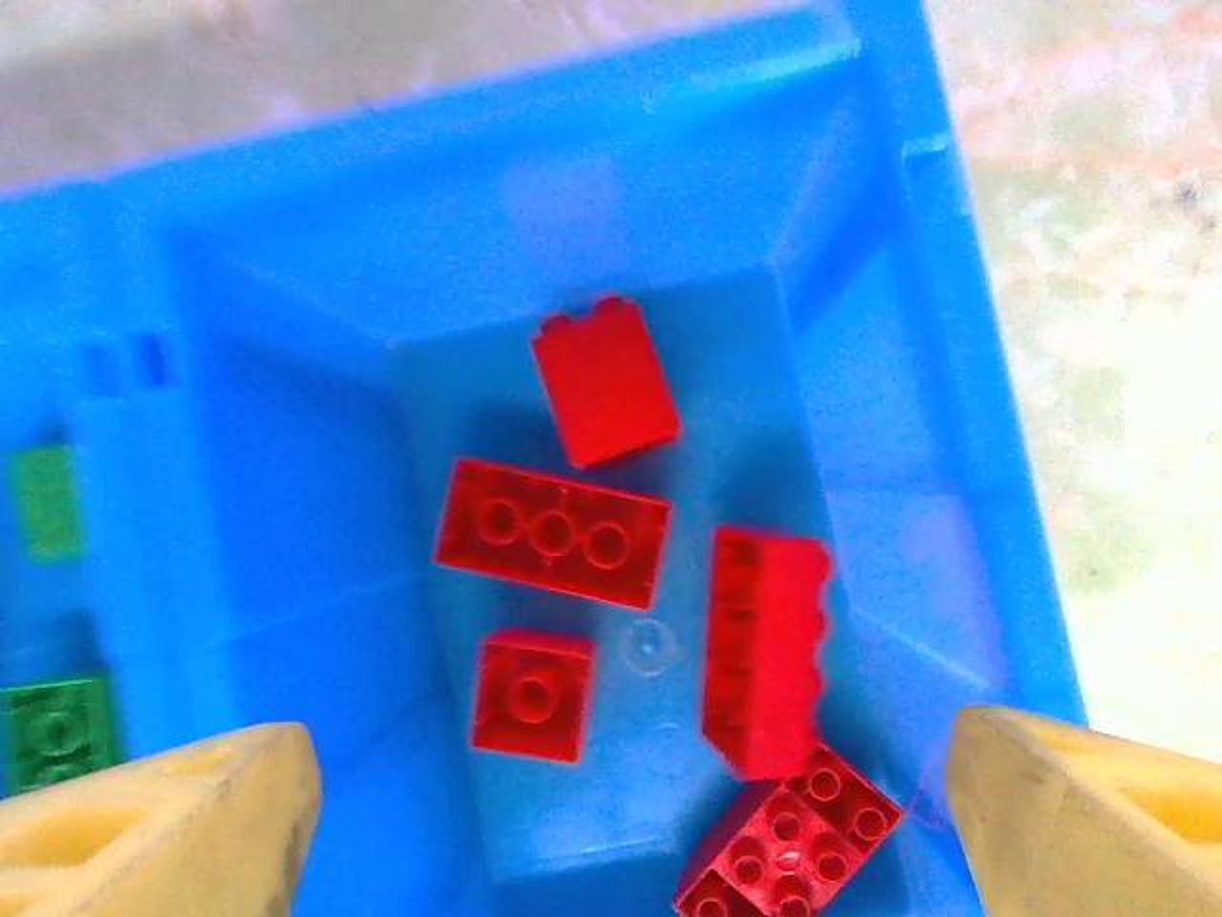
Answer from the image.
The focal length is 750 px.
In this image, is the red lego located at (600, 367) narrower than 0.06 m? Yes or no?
yes
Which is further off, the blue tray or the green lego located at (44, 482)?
the green lego
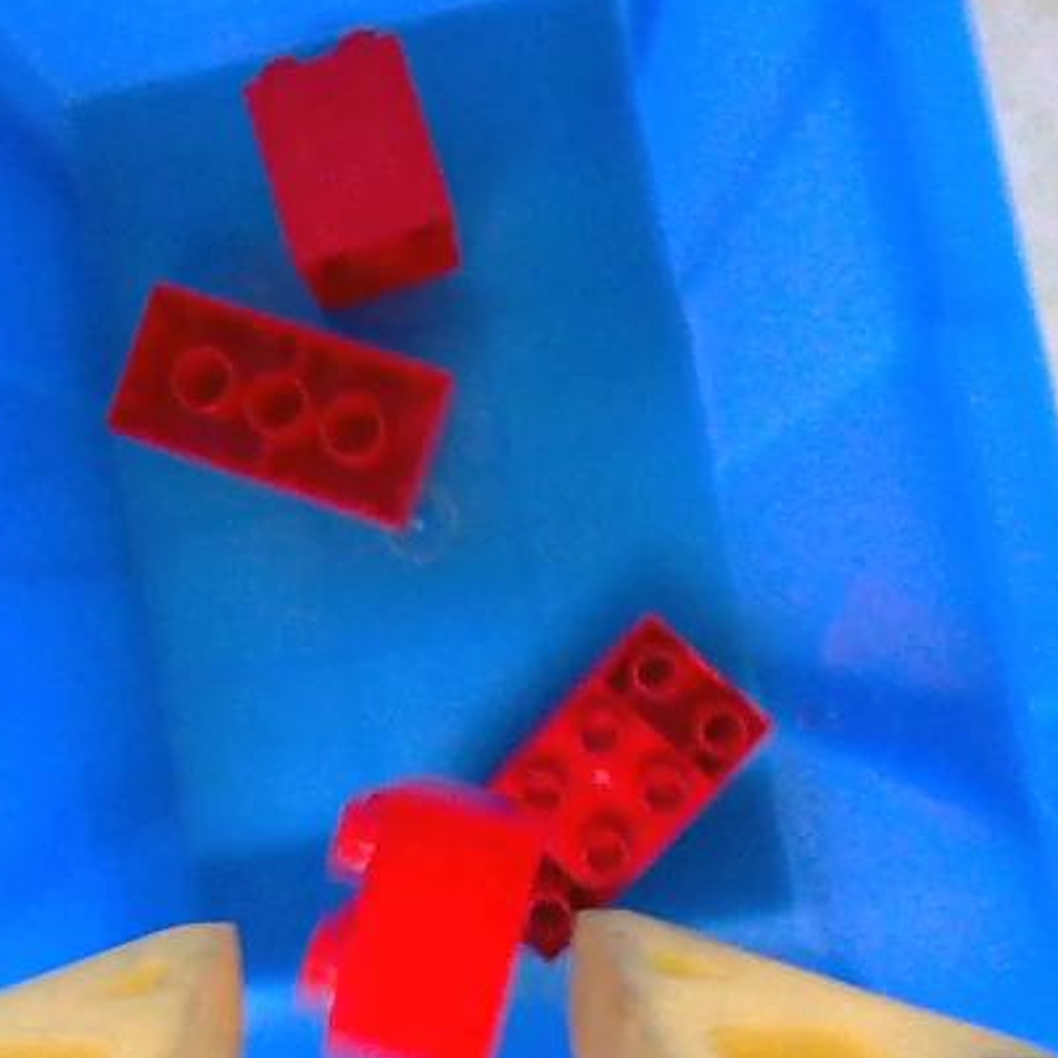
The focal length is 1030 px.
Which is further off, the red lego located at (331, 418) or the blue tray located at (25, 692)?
the red lego
